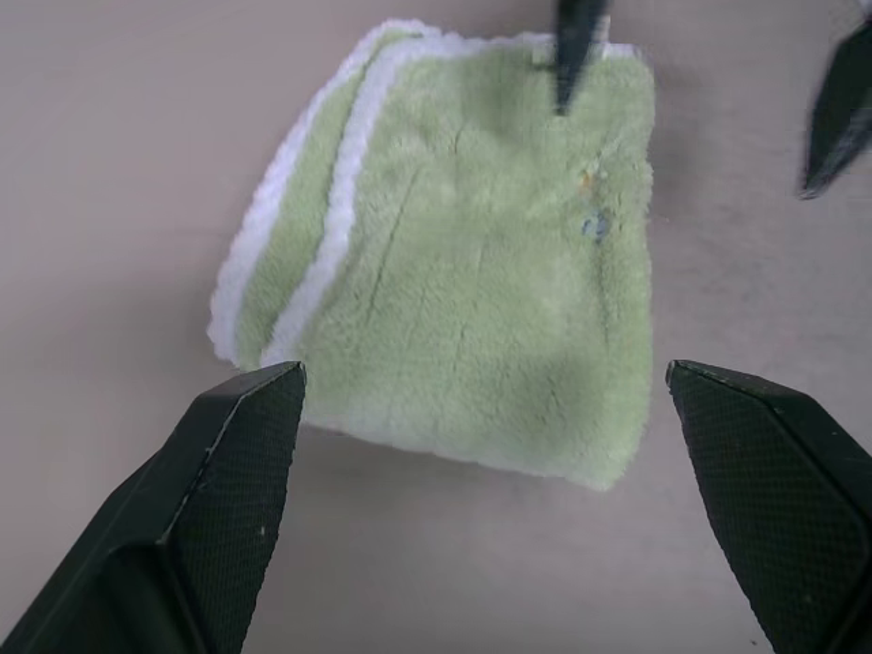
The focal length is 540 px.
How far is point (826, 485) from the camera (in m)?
0.062
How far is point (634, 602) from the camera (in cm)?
14.4
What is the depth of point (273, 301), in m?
0.163
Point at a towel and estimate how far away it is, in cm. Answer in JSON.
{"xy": [476, 299], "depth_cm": 15.4}
